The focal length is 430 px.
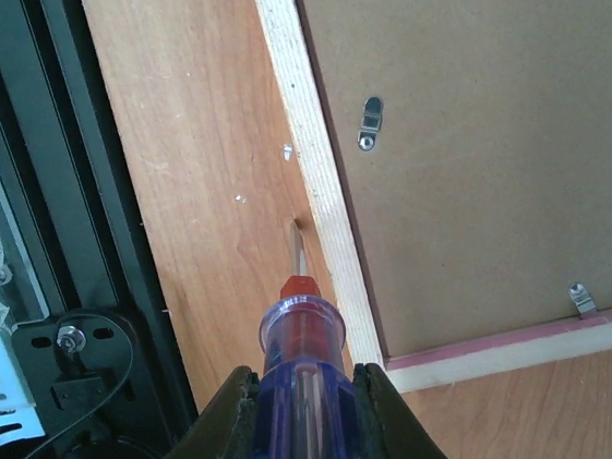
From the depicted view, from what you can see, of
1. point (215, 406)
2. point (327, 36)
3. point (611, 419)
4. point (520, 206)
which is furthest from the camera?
point (611, 419)

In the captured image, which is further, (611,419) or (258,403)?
(611,419)

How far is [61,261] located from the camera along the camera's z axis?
0.717ft

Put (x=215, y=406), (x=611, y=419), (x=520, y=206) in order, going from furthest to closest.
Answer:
1. (x=611, y=419)
2. (x=520, y=206)
3. (x=215, y=406)

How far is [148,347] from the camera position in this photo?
0.751 feet

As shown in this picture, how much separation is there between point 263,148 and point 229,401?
0.485 ft

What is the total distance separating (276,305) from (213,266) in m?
0.108

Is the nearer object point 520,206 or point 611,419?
point 520,206

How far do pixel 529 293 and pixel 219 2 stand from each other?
0.673 ft

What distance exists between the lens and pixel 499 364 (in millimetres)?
229

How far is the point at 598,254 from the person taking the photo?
214mm

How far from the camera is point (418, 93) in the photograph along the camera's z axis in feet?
0.634

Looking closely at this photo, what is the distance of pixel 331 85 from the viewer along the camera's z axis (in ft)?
0.633

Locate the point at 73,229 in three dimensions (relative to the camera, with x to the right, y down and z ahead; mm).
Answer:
(-118, 0, 213)

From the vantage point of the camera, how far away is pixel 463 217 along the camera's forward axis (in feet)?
0.686

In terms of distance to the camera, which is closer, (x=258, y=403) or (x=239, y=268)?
(x=258, y=403)

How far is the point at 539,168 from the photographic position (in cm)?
20.2

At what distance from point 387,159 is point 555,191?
0.082m

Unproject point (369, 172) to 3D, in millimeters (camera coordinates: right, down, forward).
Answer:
(30, -27, 204)

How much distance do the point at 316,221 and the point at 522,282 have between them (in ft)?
0.361

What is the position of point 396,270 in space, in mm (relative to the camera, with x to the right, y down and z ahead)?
(46, 21, 218)

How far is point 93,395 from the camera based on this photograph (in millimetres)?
233

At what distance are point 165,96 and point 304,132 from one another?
0.220 feet
